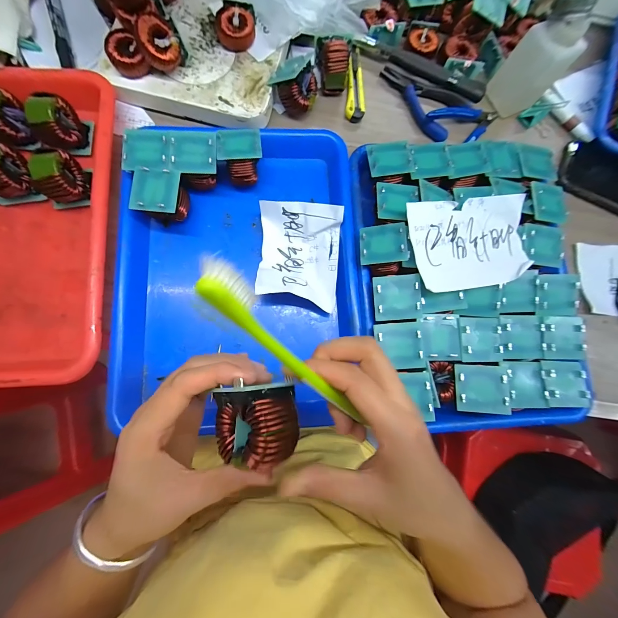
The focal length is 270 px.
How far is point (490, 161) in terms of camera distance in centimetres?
30.6

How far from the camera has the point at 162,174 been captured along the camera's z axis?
279 mm

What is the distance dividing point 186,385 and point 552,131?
58.0 centimetres

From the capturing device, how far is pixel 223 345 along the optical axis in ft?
0.980

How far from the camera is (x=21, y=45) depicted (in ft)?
1.068

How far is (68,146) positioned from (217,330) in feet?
0.867

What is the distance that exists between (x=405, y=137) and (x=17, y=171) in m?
0.461

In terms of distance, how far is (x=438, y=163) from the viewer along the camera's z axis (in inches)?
11.92

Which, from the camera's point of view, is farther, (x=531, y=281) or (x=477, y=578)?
(x=531, y=281)

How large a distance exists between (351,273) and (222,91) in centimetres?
26.8

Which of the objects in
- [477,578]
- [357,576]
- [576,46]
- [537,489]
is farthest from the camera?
[537,489]

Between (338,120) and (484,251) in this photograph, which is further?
(338,120)

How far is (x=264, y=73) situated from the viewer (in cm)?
33.3

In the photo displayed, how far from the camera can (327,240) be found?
313 millimetres

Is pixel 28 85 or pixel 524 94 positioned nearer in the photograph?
pixel 28 85

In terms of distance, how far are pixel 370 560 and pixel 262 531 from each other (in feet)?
0.270

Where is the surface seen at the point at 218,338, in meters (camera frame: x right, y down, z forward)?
(-0.099, 0.033, 0.300)

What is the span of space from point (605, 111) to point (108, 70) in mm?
656

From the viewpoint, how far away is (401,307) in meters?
0.274

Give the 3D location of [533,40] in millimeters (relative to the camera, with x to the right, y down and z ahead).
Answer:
(270, -323, 327)

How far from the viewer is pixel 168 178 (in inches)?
11.04

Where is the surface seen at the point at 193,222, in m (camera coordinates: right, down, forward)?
(-0.137, -0.102, 0.322)

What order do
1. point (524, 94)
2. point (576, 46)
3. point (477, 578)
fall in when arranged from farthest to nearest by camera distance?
point (524, 94)
point (576, 46)
point (477, 578)
